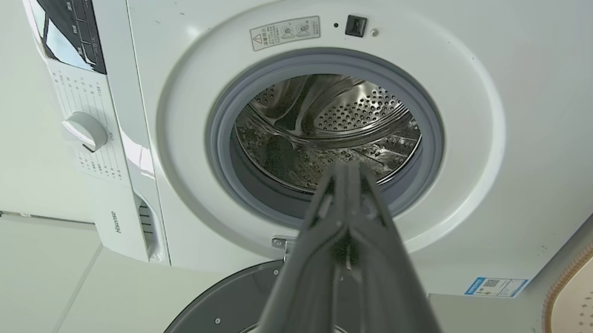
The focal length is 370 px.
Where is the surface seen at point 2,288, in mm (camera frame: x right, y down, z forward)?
(-1048, 438, 1417)

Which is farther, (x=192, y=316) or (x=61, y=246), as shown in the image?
(x=61, y=246)

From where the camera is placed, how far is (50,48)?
448mm

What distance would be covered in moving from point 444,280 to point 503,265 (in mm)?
117

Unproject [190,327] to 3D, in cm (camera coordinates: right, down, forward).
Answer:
(-16.3, 25.0, 59.7)

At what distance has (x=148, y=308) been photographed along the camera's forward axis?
54.16 inches

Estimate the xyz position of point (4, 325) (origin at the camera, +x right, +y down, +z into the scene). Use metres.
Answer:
(-0.968, 0.529, 1.316)

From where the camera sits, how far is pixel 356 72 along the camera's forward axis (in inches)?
17.32

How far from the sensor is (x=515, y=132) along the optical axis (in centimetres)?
45.8

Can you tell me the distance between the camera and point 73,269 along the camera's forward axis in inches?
58.57

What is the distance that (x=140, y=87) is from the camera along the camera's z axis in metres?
0.47

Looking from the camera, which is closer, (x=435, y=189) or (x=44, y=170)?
(x=435, y=189)

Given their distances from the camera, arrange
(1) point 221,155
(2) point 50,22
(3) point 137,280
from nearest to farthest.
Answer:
(2) point 50,22, (1) point 221,155, (3) point 137,280

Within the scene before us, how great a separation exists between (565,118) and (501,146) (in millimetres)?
87

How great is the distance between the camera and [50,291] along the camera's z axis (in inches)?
55.91

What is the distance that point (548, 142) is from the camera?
0.47m

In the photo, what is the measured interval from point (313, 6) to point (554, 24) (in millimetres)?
266

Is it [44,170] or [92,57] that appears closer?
[92,57]

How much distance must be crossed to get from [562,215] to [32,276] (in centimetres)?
170.9

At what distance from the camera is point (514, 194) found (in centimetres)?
53.4

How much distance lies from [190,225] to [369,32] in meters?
0.43

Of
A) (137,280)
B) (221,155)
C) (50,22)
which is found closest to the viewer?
(50,22)

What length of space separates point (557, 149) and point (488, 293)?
0.39 meters
